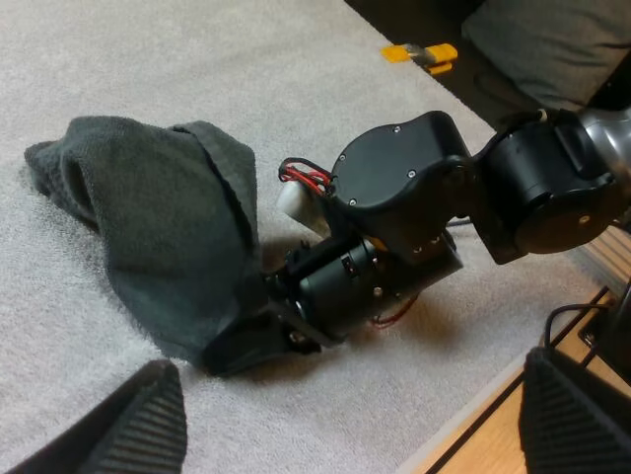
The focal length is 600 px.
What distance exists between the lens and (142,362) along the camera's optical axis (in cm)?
41.1

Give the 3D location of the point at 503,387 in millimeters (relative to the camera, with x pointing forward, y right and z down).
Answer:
(487, 141, 113)

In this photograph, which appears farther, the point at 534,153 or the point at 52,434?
the point at 52,434

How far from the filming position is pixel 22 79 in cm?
54.4

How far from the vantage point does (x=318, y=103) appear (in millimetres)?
658

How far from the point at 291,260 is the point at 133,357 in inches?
5.21

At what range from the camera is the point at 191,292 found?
0.400 metres

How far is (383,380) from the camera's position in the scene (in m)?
0.457

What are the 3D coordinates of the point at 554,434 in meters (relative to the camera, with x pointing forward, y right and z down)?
(0.089, 0.033, 0.027)

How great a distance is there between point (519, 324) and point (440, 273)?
214 mm

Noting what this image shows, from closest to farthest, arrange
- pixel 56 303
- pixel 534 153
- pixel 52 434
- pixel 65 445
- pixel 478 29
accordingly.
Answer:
1. pixel 65 445
2. pixel 534 153
3. pixel 52 434
4. pixel 56 303
5. pixel 478 29

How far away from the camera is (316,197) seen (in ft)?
1.278

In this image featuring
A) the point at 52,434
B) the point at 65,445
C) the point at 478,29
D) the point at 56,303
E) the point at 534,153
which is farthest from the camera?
the point at 478,29

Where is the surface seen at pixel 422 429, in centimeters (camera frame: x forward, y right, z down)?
(44.1, 6.9, 13.2)

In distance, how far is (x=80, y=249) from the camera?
45.1 centimetres

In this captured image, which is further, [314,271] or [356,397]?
[356,397]

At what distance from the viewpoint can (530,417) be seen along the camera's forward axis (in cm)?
9.8

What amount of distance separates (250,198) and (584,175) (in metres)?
0.220

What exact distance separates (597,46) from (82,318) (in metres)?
1.139

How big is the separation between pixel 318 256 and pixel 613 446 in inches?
11.48

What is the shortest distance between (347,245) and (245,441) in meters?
0.150

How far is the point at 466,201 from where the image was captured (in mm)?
310
